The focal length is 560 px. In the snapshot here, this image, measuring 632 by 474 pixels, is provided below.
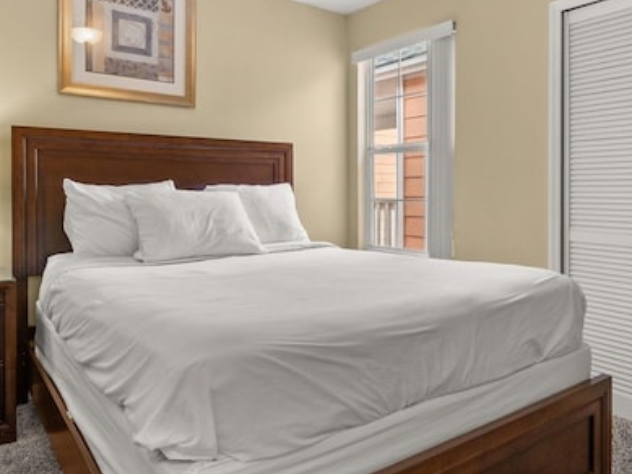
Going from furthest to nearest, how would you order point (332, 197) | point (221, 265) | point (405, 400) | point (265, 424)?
point (332, 197) → point (221, 265) → point (405, 400) → point (265, 424)

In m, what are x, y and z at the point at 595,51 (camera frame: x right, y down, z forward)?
(1.48, -0.99, 2.92)

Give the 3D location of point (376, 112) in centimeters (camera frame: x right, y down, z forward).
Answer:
(47, -98, 432)

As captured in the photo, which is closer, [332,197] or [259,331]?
[259,331]

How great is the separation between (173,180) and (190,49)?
0.89m

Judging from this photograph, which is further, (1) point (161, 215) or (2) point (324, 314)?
(1) point (161, 215)

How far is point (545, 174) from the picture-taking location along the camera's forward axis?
3.13 metres

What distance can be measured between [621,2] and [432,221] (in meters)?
1.69

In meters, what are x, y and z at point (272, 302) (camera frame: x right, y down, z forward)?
(-0.13, 0.19, 1.66)

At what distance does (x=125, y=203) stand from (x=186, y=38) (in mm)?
1285

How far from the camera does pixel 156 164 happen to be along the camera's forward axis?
3395 mm

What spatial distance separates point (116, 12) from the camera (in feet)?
10.7

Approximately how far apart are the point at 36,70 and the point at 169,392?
256cm

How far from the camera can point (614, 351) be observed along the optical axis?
2.93m

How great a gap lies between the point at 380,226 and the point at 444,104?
3.55ft

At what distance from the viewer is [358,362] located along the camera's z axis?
4.60 feet

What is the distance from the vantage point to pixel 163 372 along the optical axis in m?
1.26

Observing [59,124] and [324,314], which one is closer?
[324,314]

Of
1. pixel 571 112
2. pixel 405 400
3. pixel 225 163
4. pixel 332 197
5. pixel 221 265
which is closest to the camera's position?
pixel 405 400

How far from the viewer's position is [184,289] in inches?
74.7

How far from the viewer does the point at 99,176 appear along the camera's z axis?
3201mm

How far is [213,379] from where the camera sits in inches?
46.8

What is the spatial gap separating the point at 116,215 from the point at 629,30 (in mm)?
2783
